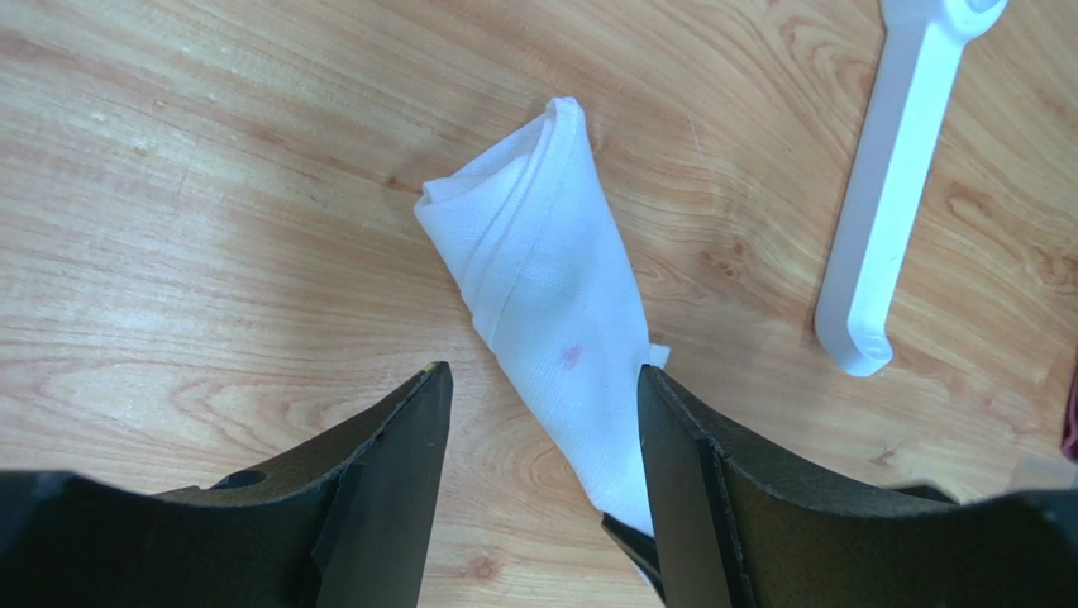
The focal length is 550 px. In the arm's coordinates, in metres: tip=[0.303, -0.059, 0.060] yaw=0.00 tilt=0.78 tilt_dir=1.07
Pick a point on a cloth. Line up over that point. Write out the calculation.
Cloth: pixel (514, 215)
Spot straight below the gripper: (498, 343)
Gap right in the picture ≈ 0.002 m
Gap up in the picture ≈ 0.042 m
Picture right, in the arm's axes = (cos(yaw), sin(yaw)) = (cos(0.00), sin(0.00)) = (1.000, 0.000)
Picture up, in the arm's axes = (-sin(yaw), cos(yaw)) = (0.000, 1.000)
Move = gap right × picture right + gap up × picture up = 0.002 × (1.000, 0.000) + 0.042 × (0.000, 1.000) = (0.002, 0.042) m
New position = tip + move = (0.303, -0.059) + (0.002, 0.042) = (0.305, -0.017) m
Distance to move = √(0.002² + 0.042²) = 0.042 m
Lined up to begin with (within 0.02 m)? 0.042 ≥ 0.02, so no
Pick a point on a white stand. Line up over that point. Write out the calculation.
White stand: pixel (907, 60)
Spot straight below the gripper: (498, 343)
Gap right in the picture ≈ 0.200 m
Gap up in the picture ≈ 0.111 m
Picture right, in the arm's axes = (cos(yaw), sin(yaw)) = (cos(0.00), sin(0.00)) = (1.000, 0.000)
Picture up, in the arm's axes = (-sin(yaw), cos(yaw)) = (0.000, 1.000)
Move = gap right × picture right + gap up × picture up = 0.200 × (1.000, 0.000) + 0.111 × (0.000, 1.000) = (0.200, 0.111) m
New position = tip + move = (0.303, -0.059) + (0.200, 0.111) = (0.503, 0.052) m
Distance to move = √(0.200² + 0.111²) = 0.229 m
Lined up to begin with (within 0.02 m)? 0.229 ≥ 0.02, so no
